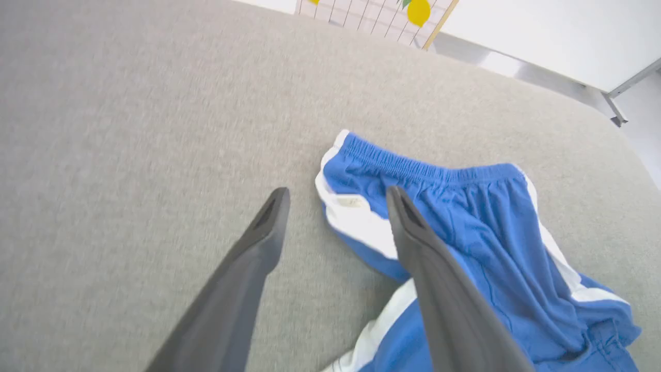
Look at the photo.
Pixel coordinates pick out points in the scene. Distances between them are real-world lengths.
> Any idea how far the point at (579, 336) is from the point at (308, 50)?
0.394 meters
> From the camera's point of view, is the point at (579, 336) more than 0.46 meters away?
nope
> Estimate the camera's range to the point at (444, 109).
0.323 meters
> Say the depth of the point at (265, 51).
0.289 meters
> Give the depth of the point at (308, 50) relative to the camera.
0.309 meters
